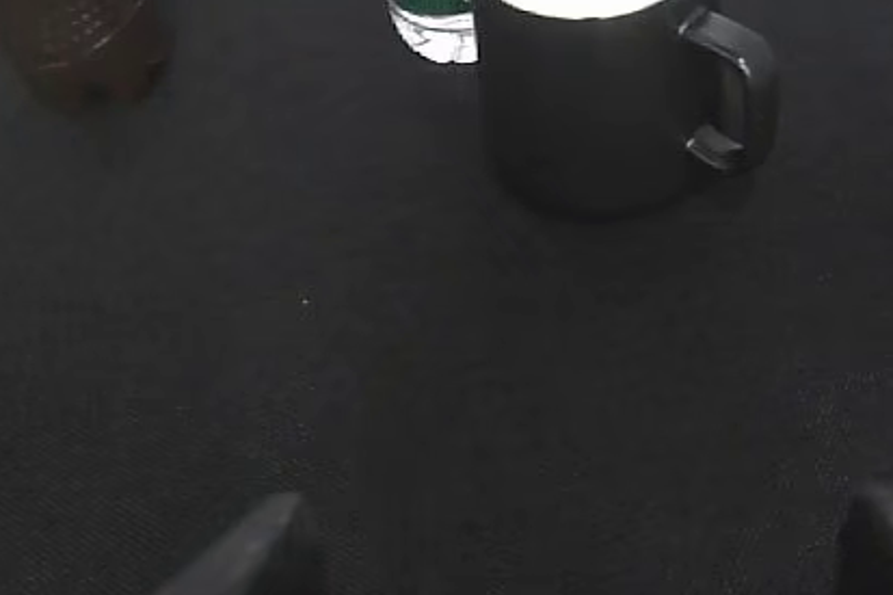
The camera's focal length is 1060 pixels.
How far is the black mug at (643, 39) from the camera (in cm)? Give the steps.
True size ≈ 9.3 cm
Edge pixels: (479, 58), (750, 28)
Size in the image = √((750 - 479)² + (58 - 28)²) = 273 px
Depth = focal length × true size / size in the image = 1060 × 9.3 / 273 = 36.1 cm
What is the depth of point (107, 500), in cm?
33.3
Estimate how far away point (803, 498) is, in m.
0.32
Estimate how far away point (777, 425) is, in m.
0.34
